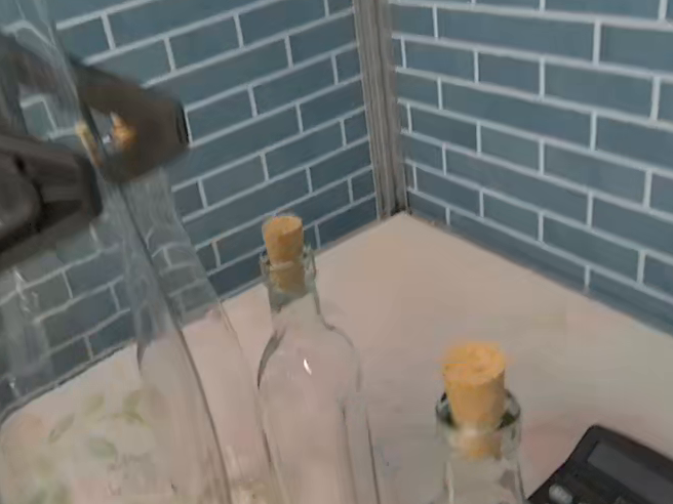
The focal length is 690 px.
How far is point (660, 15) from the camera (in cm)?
58.7
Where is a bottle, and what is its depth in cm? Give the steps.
Location: (309, 371)
Edges: (265, 424), (364, 408)
Apparent size = √((364 - 265)² + (424 - 408)²) = 100 px
Physical size ≈ 6.1 cm
Distance = focal length · physical size / apparent size = 690 · 6.1 / 100 = 42.1 cm
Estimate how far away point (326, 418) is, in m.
0.411
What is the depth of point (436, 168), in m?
0.918
